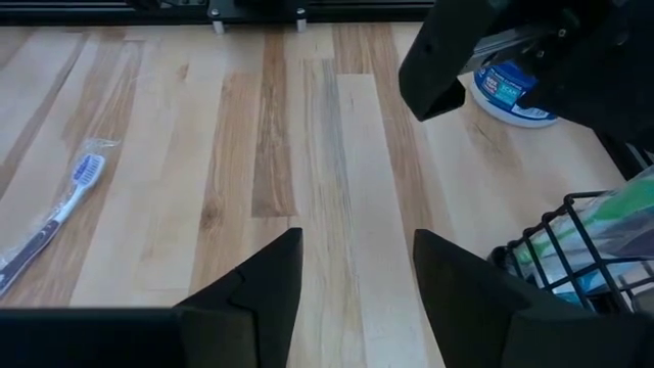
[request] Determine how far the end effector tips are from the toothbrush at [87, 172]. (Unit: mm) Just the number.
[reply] 289
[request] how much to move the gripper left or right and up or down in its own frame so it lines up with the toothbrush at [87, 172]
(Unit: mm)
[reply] left 224 / down 36
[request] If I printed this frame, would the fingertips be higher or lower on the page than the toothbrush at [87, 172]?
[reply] lower
